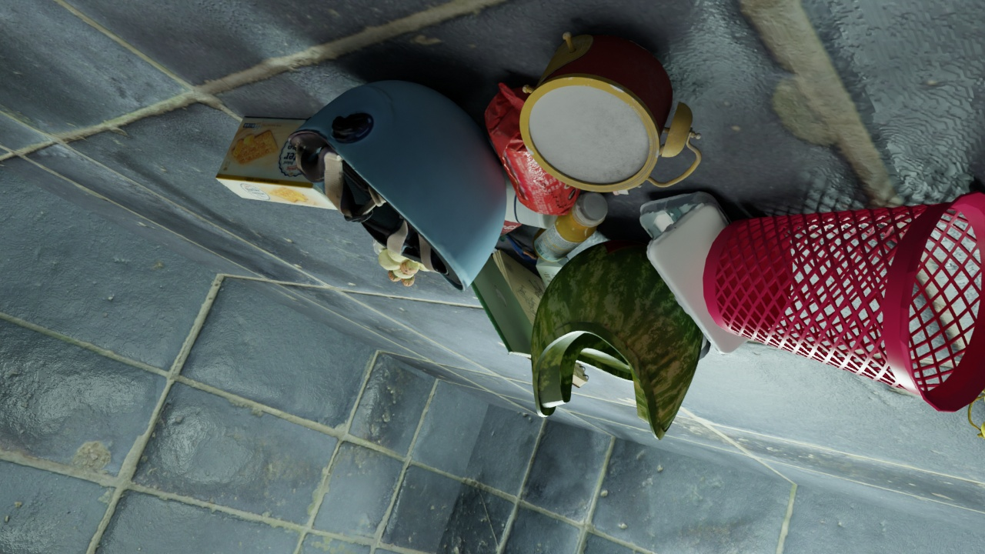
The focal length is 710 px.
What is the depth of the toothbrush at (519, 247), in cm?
112.9
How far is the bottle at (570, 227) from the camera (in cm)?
91.1
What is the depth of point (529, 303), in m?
1.154
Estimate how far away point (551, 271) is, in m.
1.152
